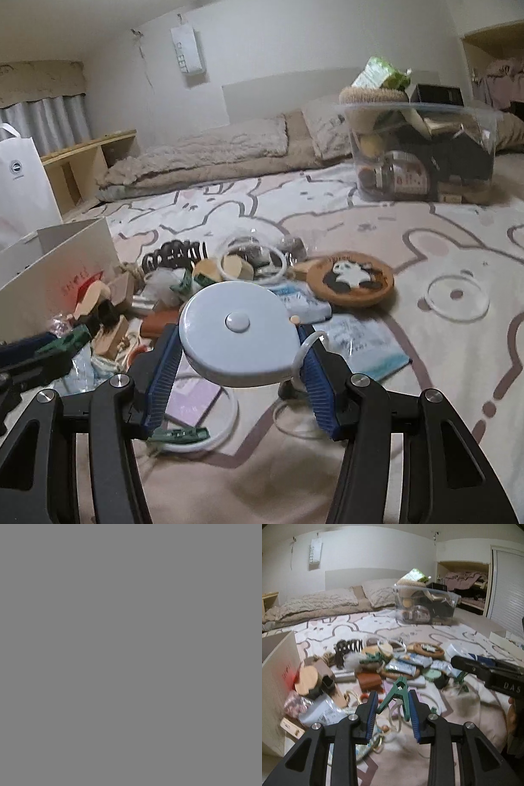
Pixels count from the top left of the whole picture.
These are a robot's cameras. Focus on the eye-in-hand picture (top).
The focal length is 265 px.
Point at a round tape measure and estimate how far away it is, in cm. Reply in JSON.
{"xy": [237, 335], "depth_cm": 10.8}
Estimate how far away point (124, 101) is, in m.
1.231
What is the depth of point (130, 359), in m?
0.249
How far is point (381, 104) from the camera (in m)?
0.365
